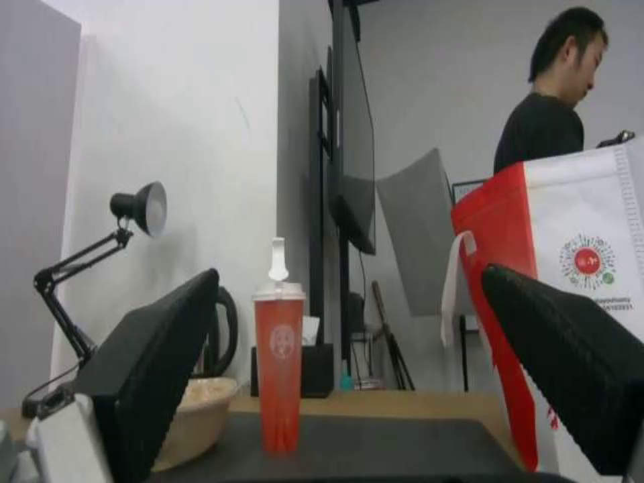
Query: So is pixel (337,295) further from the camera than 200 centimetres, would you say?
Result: no
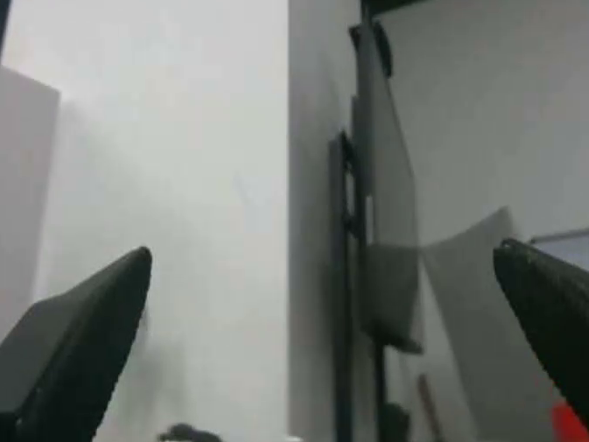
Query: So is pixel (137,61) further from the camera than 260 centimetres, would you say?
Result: no
